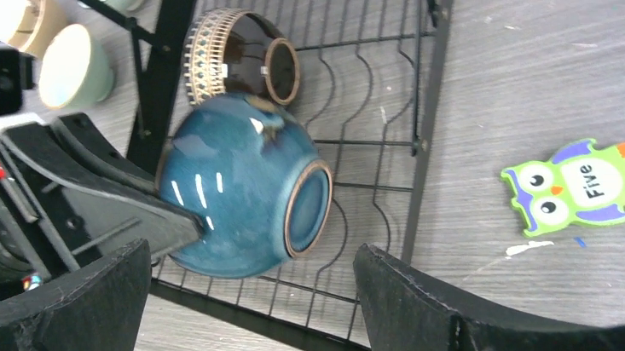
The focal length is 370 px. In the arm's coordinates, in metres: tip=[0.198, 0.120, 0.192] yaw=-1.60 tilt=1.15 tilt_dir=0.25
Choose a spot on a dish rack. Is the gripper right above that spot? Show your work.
Dish rack: at (367, 39)
Spot straight below the gripper: (374, 264)
Offset right in the picture ≈ 0.010 m
Offset up in the picture ≈ 0.199 m
Picture right, in the arm's axes = (cos(yaw), sin(yaw)) = (cos(-1.60), sin(-1.60)) = (-0.029, -1.000)
Picture up, in the arm's axes = (-sin(yaw), cos(yaw)) = (1.000, -0.029)
Move = offset right × picture right + offset up × picture up = 0.010 × (-0.029, -1.000) + 0.199 × (1.000, -0.029) = (0.199, -0.016) m
Target = tip + move = (0.198, 0.120) + (0.199, -0.016) = (0.397, 0.104) m
Distance to move = √(0.199² + (-0.016)²) = 0.200 m
Lined up (within 0.02 m)? 0.200 ≥ 0.02, so no
